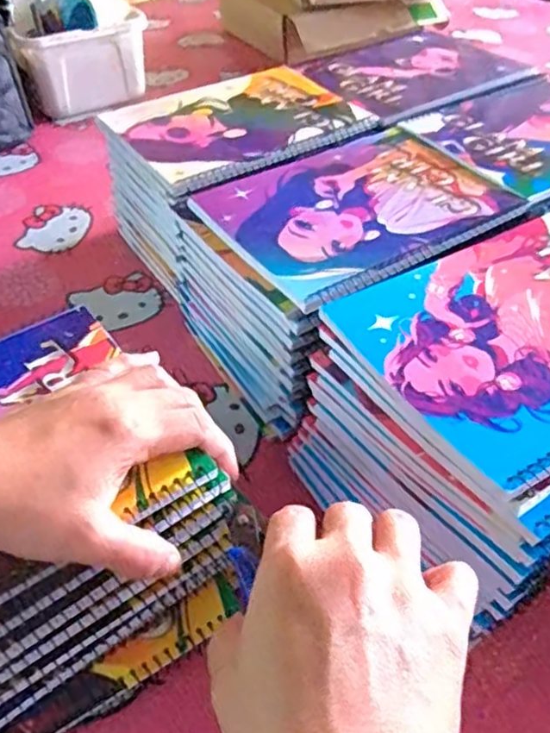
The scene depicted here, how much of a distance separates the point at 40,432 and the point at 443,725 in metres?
0.187

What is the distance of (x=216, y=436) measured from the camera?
1.030ft

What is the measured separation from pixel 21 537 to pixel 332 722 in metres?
0.146

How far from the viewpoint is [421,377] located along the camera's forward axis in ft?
1.118

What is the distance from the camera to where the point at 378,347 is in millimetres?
355

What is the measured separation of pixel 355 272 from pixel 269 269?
0.181 ft

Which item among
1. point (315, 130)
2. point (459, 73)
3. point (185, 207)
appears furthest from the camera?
point (459, 73)

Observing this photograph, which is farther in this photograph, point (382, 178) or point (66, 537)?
point (382, 178)

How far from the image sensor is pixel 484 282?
394 millimetres

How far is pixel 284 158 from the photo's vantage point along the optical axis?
0.522 meters

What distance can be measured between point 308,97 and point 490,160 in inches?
7.33

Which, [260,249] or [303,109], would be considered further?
[303,109]

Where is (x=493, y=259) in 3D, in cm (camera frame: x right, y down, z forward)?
(13.8, -6.8, 40.9)

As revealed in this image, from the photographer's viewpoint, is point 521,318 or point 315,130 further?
point 315,130

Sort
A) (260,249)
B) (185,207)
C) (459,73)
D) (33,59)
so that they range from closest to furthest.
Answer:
(260,249), (185,207), (459,73), (33,59)

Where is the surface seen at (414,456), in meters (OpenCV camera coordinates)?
(0.072, 0.046, 0.339)

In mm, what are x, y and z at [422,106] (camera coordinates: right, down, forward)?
(131, -230, 573)

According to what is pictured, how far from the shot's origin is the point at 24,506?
26.0 cm

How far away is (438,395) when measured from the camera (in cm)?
33.2

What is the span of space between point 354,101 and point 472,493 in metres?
0.406

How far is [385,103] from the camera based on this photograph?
0.585m

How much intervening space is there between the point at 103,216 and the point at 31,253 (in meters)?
0.084

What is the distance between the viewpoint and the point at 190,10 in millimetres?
1197
